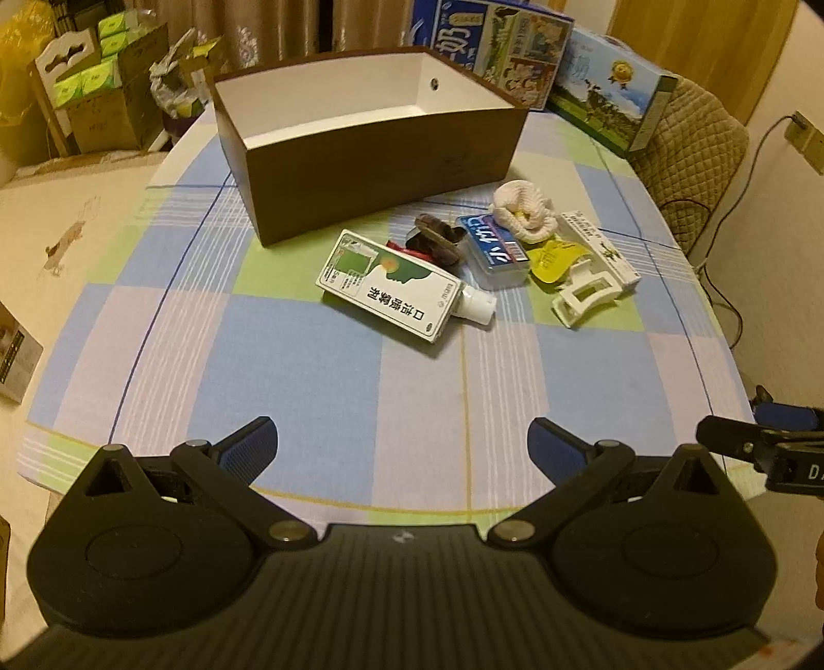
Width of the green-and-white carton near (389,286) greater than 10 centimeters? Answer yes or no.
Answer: No.
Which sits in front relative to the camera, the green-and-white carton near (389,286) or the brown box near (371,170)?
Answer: The green-and-white carton.
